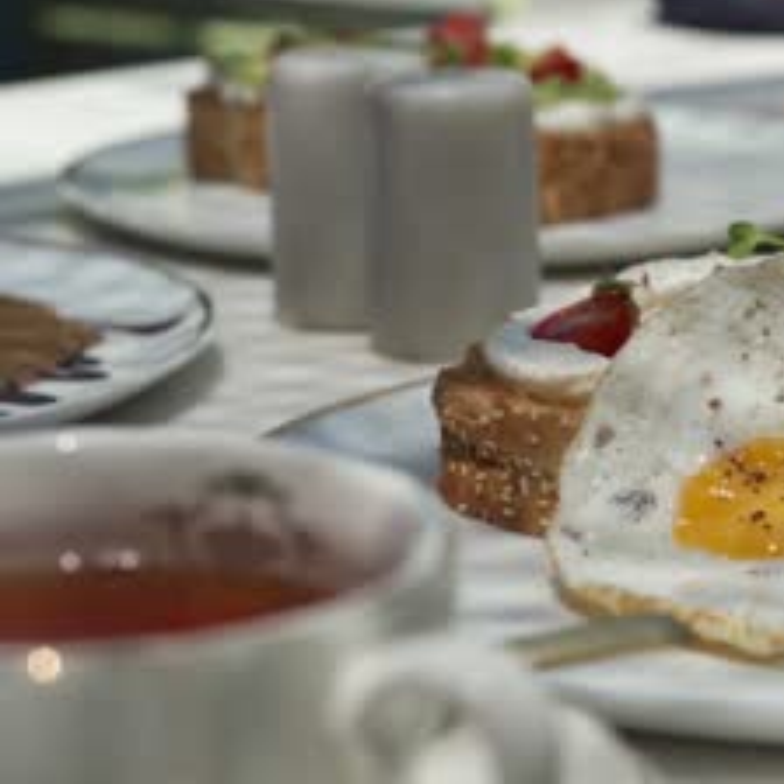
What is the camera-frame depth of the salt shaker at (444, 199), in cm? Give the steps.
Edge pixels: (453, 71), (453, 361)
Real size across the line of sight ≈ 6.9 cm
Apparent size = 361 − 71 = 290 px
Focal length ≈ 4380 px
Depth = focal length × real size / apparent size = 4380 × 6.9 / 290 = 104.2 cm
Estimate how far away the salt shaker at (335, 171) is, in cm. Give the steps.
Edge pixels: (355, 46), (296, 328)
Real size across the line of sight ≈ 7.1 cm
Apparent size = √((355 − 296)² + (328 − 46)²) = 288 px
Depth = focal length × real size / apparent size = 4380 × 7.1 / 288 = 108.0 cm
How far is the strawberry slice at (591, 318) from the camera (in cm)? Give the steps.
Edge pixels: (533, 338), (625, 283)
Real size across the line of sight ≈ 2.3 cm
Apparent size = √((625 − 533)² + (338 − 283)²) = 107 px
Depth = focal length × real size / apparent size = 4380 × 2.3 / 107 = 94.1 cm
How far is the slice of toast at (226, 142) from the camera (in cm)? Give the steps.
Edge pixels: (214, 84), (214, 181)
Real size across the line of sight ≈ 2.8 cm
Apparent size = 181 − 84 = 97 px
Depth = focal length × real size / apparent size = 4380 × 2.8 / 97 = 126.4 cm
